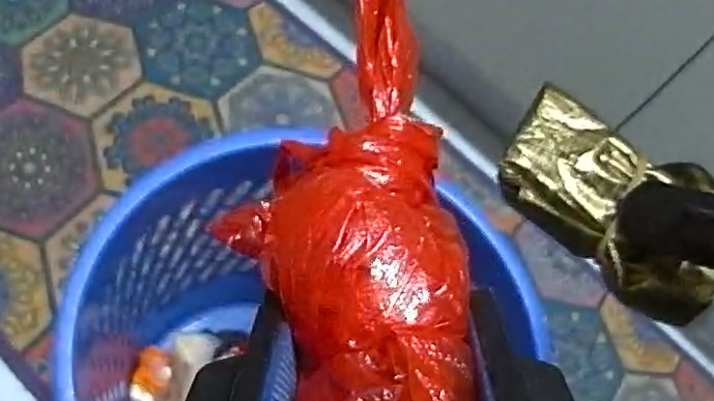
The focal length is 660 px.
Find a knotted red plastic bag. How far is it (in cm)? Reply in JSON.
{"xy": [381, 301], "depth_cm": 10.6}
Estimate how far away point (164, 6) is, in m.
0.686
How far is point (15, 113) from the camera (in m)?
0.577
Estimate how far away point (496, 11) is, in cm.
55.5
